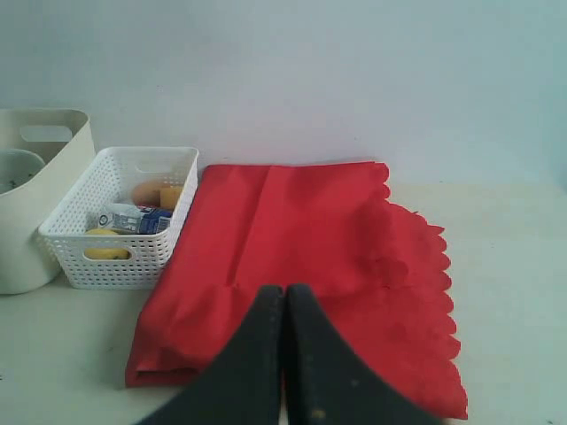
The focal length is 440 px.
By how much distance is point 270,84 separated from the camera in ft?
2.131

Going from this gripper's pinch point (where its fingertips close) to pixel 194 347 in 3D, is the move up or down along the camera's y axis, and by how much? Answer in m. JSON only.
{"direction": "down", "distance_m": 0.110}

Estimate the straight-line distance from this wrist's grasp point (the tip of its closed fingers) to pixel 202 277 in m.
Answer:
0.398

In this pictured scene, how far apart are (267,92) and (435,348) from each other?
0.417 meters

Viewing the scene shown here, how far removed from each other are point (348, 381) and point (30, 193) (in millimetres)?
494

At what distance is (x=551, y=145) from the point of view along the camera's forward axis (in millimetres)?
687

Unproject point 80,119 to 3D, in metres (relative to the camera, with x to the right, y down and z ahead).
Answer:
(-0.294, -0.111, 0.641)

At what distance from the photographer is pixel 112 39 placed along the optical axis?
0.622 m

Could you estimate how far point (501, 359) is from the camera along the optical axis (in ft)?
1.467

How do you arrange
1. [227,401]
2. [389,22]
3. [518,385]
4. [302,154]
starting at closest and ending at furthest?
1. [227,401]
2. [518,385]
3. [389,22]
4. [302,154]

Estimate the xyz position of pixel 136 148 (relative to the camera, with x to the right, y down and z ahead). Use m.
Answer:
(-0.218, -0.070, 0.659)

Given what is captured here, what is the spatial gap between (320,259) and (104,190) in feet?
1.099

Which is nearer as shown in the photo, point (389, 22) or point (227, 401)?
point (227, 401)

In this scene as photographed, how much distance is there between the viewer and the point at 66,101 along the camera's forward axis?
0.679 metres

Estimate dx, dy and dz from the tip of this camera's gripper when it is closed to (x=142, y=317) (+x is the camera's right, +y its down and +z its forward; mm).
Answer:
(-140, 91, 321)

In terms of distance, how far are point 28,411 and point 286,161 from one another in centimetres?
47.4

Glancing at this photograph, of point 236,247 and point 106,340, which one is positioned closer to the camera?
point 106,340

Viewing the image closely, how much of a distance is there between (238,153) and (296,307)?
0.630 meters

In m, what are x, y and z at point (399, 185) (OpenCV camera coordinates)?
(0.194, -0.016, 0.725)

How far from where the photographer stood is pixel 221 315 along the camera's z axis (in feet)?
1.485

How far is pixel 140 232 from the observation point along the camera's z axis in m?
0.559

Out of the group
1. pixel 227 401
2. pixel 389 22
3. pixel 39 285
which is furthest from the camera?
pixel 389 22

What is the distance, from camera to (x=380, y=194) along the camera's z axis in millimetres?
668

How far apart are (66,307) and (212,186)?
0.848ft

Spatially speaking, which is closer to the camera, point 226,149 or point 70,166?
point 70,166

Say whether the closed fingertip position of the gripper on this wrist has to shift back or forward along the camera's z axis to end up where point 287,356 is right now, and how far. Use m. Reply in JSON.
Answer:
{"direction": "back", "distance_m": 0.020}

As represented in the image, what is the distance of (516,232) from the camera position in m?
0.620
